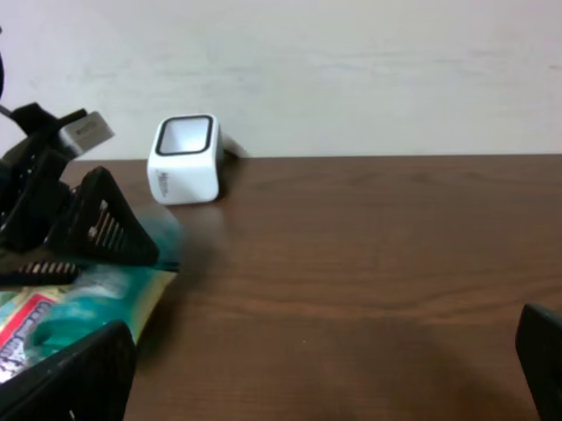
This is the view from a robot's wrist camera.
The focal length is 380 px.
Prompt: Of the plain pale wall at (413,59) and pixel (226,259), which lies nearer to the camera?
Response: It looks like pixel (226,259) is nearer.

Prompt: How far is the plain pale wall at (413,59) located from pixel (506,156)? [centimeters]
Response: approx 20.9 cm

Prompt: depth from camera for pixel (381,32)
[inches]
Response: It's 19.6 in away.

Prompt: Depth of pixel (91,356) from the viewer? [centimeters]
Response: About 8.3 cm.

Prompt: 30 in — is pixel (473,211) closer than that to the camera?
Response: Yes.

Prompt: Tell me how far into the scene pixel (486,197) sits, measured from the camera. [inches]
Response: It's roughly 17.9 in from the lens.

